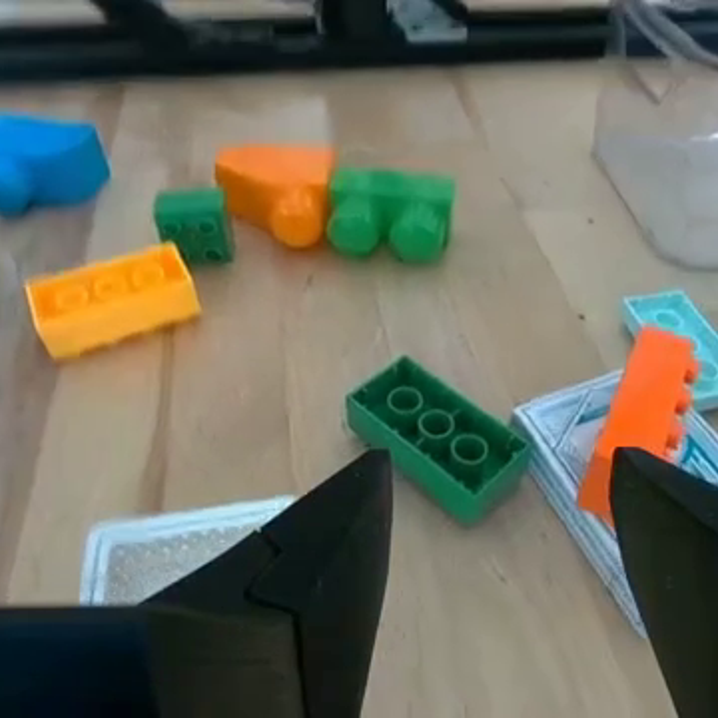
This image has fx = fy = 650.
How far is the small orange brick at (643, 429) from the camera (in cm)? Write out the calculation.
Actual span ≈ 2.5 cm
Opposite edges: (607, 416), (680, 444)
Span in pixels = √((680 - 607)² + (444 - 416)²) = 78 px
Depth = focal length · actual span / span in pixels = 650 · 2.5 / 78 = 20.8 cm
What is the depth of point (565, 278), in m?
0.33
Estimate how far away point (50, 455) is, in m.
0.24
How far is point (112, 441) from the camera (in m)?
0.25
